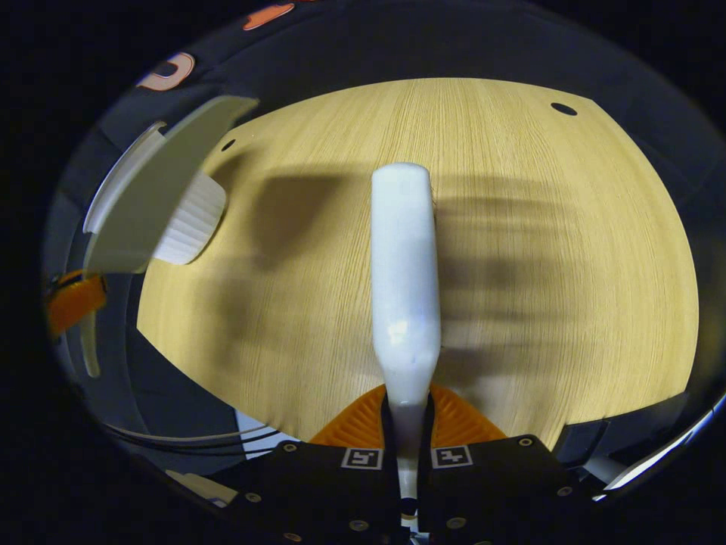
How far does pixel <307, 260> sit from pixel <278, 210>?
a) 9 cm
b) 14 cm
c) 22 cm
=> a) 9 cm
How far back from the lens is pixel <321, 375>?
a) 40 cm
b) 85 cm
c) 18 cm
d) 9 cm
=> c) 18 cm
Please identify which of pixel <307, 260> and pixel <550, 219> is nearest the camera.
a) pixel <550, 219>
b) pixel <307, 260>
=> a) pixel <550, 219>
What's the camera depth reading for pixel <215, 305>?
a) 25 cm
b) 41 cm
=> a) 25 cm
